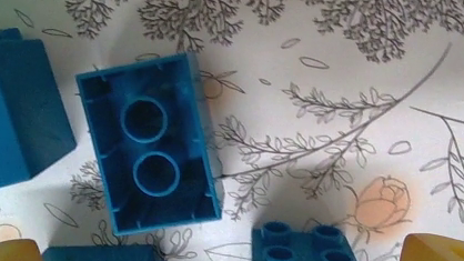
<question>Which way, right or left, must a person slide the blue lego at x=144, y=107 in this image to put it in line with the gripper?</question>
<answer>Right</answer>
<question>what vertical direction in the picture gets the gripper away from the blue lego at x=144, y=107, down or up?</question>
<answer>Down</answer>
